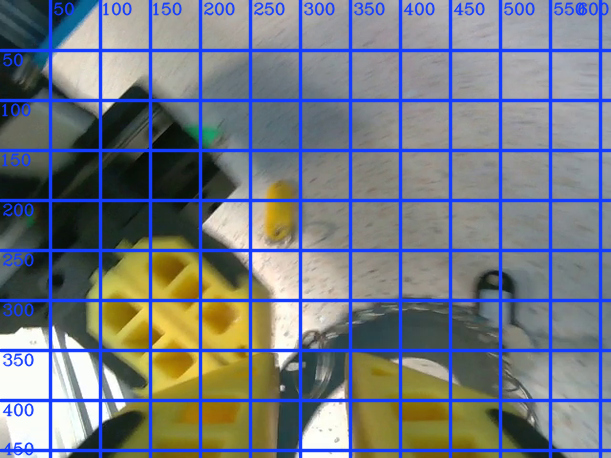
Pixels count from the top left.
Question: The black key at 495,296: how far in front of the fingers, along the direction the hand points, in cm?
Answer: 10.9 cm from the fingertips.

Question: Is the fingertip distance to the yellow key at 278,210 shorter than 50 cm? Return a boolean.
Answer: True

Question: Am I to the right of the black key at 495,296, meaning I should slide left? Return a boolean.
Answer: False

